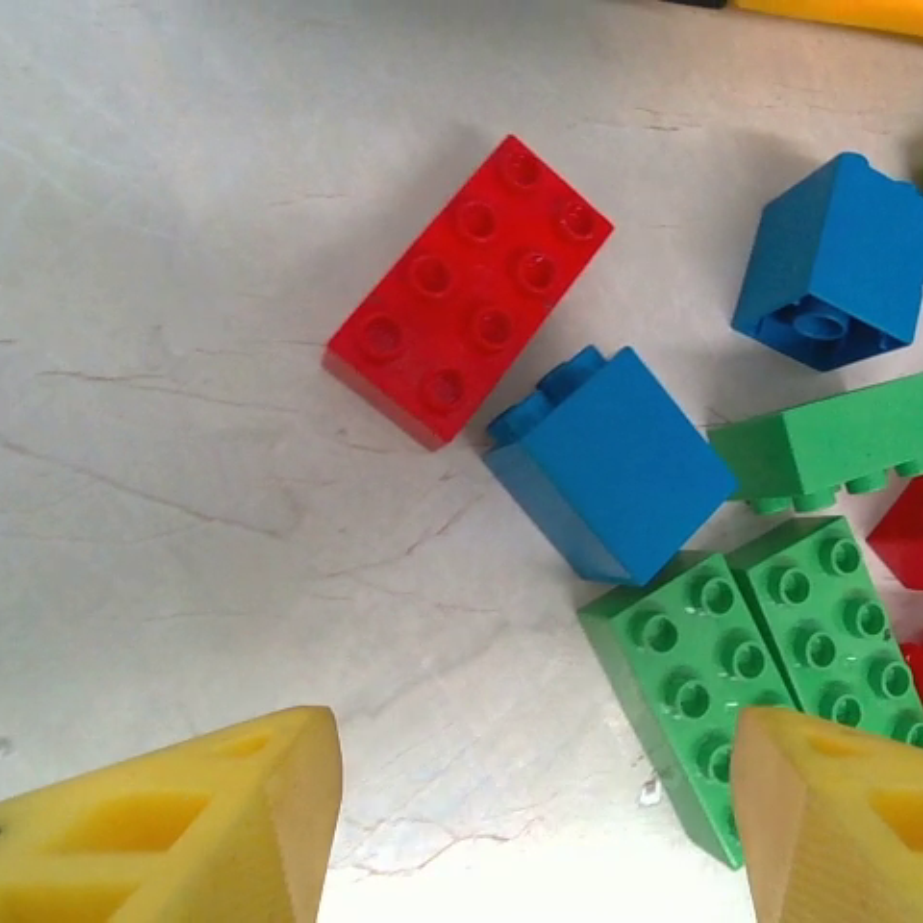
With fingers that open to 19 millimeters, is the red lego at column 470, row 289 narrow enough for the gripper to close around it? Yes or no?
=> No.
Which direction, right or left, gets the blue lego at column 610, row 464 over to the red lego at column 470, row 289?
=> Left.
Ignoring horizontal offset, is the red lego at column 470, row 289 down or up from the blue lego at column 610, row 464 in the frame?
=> Up.
